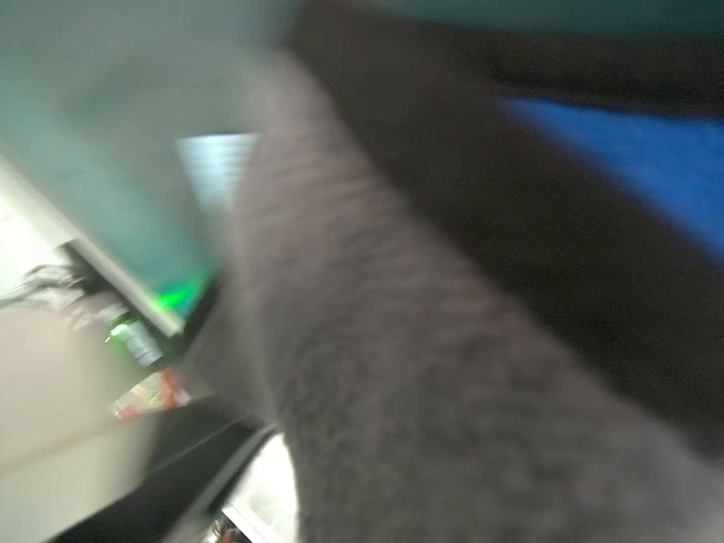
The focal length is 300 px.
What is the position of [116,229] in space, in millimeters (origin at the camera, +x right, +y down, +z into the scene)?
(-161, -26, 212)

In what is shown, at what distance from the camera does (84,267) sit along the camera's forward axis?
268mm

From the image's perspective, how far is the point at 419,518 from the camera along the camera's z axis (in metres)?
0.05

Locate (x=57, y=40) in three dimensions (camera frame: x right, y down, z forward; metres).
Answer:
(-0.127, -0.090, 0.136)

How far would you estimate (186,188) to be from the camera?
0.446 feet

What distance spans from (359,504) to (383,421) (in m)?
0.01

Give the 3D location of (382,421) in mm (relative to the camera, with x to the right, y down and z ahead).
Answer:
(4, 27, 58)

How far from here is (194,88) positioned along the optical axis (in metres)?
0.10

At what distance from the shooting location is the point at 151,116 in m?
0.12

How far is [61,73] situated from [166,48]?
89 mm

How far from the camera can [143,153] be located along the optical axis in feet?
0.47

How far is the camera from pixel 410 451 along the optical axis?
54 mm

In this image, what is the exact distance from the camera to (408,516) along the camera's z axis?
52mm

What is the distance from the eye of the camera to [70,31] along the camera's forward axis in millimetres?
128
